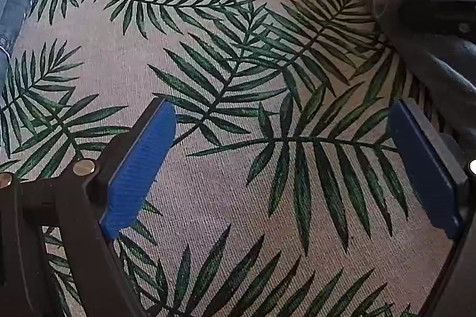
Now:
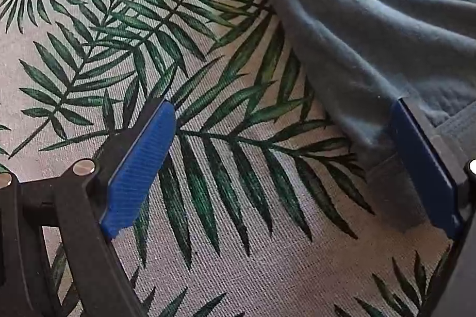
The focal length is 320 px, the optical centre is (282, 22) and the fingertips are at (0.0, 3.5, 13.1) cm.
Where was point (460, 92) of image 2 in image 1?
out of view
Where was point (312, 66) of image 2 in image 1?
[440, 94]
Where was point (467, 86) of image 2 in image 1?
out of view
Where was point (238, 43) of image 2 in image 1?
[372, 72]
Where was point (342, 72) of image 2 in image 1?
[461, 97]
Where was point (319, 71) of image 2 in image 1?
[444, 97]
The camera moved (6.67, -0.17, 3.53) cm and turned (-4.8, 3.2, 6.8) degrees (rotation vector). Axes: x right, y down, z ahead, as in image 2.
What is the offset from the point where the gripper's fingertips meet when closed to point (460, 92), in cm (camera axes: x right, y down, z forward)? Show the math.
Match in image 1: out of view, so can't triangulate
Depth by eye ≈ 12.3 cm
Right of the camera ≈ 7.9 cm
Down from the camera ≈ 3.1 cm
Offset = (right, down, depth) - fingertips = (7.9, 3.1, 12.3) - (0.0, 3.5, 13.1) = (7.9, -0.4, -0.8) cm
Would closing now pinch that exact spot? no
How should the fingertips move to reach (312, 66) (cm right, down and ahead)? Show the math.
Match in image 1: (440, 94)
Lens distortion: too large to triangulate
Depth by eye ≈ 13.4 cm
Right of the camera = (x - centre x) × depth / focal length = (312 - 282) × 13.4 / 320 = 1.3 cm
Down from the camera = (y - centre y) × depth / focal length = (66 - 22) × 13.4 / 320 = 1.8 cm
Offset = (right, down, depth) - fingertips = (1.3, 1.8, 13.4) - (0.0, 3.5, 13.1) = (1.3, -1.7, 0.3) cm
Would closing now pinch that exact spot? maybe
